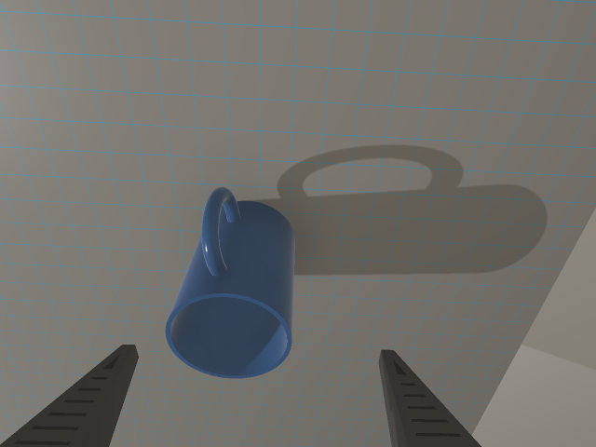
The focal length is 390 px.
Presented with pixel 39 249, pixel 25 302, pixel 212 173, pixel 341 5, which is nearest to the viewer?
pixel 341 5

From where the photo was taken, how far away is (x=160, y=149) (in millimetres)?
286

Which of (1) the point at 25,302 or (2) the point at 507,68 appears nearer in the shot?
(2) the point at 507,68

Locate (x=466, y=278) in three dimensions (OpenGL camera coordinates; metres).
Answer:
(0.152, -0.050, -0.351)

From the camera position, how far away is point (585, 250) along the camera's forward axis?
138.3 cm

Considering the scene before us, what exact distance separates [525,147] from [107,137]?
0.304 meters

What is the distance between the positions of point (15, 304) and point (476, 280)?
0.437 metres

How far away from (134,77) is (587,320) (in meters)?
1.901

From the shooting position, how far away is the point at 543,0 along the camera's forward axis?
0.232m

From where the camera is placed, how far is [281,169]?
0.294 metres

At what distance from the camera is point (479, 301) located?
366 millimetres

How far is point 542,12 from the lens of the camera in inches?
9.25

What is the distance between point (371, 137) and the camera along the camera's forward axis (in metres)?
0.279

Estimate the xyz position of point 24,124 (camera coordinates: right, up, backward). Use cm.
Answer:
(-19.5, 7.1, -27.7)

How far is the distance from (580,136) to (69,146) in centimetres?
37.0

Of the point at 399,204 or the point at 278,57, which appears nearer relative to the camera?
the point at 278,57

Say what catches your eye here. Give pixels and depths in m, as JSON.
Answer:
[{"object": "mug", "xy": [244, 275], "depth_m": 0.236}]

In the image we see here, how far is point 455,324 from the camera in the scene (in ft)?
1.258
